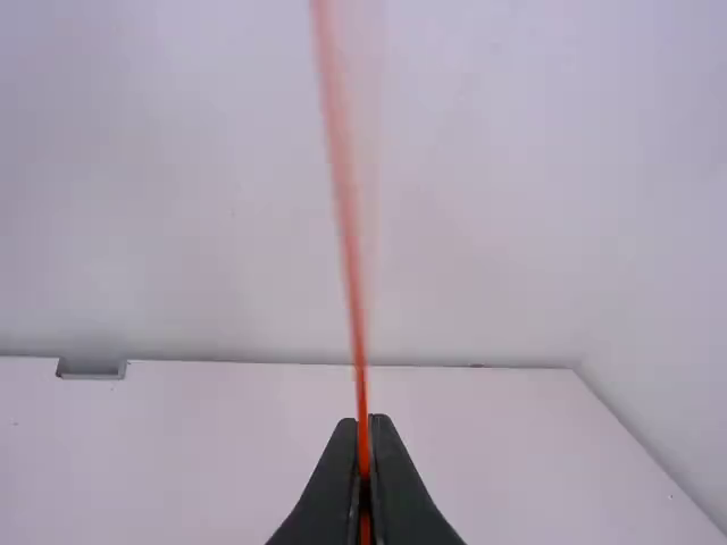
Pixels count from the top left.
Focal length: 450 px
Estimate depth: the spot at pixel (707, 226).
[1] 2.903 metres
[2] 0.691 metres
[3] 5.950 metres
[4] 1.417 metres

2

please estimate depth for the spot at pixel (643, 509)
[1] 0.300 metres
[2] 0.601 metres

2

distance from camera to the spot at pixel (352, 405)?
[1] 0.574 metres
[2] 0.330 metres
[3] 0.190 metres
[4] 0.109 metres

1

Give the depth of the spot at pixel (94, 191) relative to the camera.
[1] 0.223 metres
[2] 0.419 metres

2

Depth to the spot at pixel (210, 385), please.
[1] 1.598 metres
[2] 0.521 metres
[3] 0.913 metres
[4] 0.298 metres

2

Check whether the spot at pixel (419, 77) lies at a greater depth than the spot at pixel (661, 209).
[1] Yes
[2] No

2

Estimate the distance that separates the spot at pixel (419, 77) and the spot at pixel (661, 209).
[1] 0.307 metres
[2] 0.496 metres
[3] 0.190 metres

2

